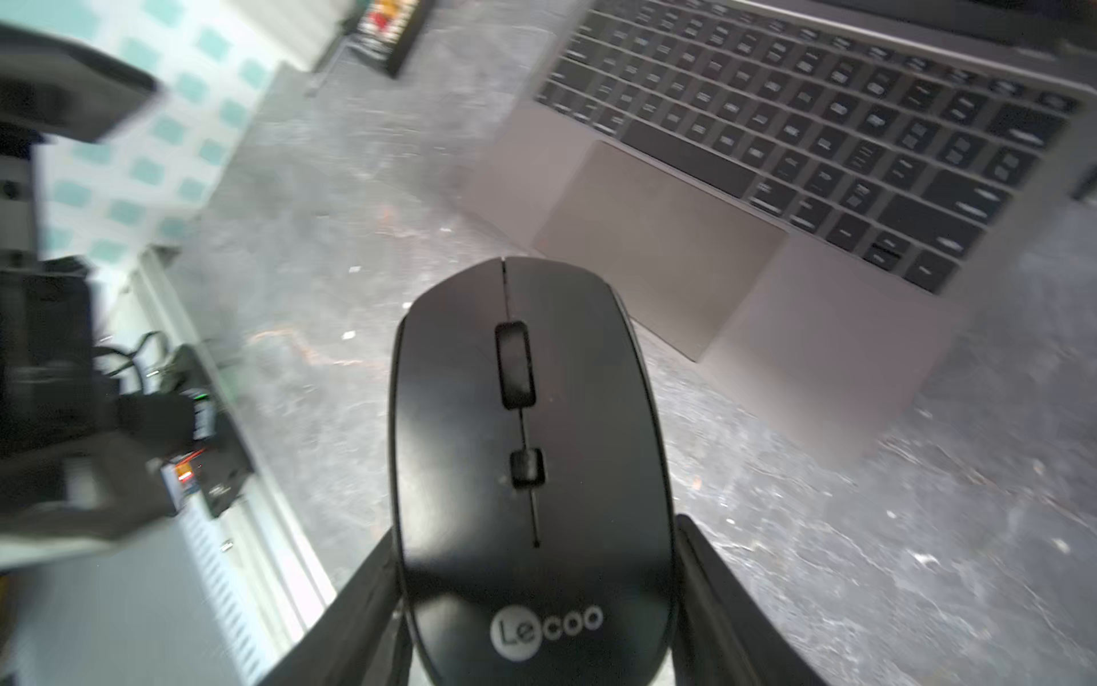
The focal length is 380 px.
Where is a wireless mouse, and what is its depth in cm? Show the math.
Location: (535, 515)
Edges: (391, 482), (665, 466)
Size in the image = sqrt((665 - 391)^2 + (482 - 466)^2) = 274 px
Actual size ≈ 5.6 cm
Depth = focal length * actual size / size in the image = 380 * 5.6 / 274 = 7.8 cm
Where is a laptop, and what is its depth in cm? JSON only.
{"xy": [805, 170], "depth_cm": 21.8}
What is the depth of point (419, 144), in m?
0.36
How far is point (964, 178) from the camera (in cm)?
18.9
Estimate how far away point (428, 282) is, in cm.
32.9
